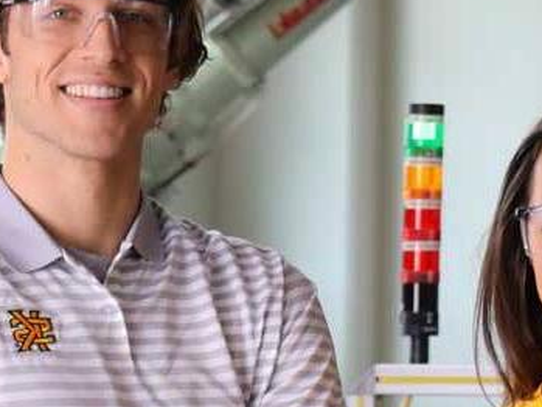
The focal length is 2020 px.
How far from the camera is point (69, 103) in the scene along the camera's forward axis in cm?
190

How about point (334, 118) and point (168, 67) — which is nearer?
point (168, 67)

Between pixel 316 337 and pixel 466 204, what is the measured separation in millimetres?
5811

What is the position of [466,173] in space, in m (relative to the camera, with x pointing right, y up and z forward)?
(0.76, 0.12, 7.78)

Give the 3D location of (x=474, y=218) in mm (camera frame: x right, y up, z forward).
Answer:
(784, -57, 7762)

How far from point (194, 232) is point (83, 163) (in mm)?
176

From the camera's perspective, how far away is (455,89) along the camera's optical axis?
7852 mm

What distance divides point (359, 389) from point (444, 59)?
4296 mm

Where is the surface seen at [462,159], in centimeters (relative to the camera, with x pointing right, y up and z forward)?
(74, 17, 780)

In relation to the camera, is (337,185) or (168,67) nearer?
(168,67)

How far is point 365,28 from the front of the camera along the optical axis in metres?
7.91

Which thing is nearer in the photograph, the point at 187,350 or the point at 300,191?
the point at 187,350

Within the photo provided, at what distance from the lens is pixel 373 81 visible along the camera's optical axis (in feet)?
26.2

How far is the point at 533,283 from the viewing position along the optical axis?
6.60 ft

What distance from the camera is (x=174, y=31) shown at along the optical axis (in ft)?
6.58

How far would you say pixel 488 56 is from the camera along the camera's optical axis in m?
7.79

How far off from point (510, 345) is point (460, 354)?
5742mm

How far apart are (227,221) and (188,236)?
6131mm

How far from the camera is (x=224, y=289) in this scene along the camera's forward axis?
1990mm

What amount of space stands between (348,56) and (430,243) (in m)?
3.27

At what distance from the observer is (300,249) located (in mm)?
7913
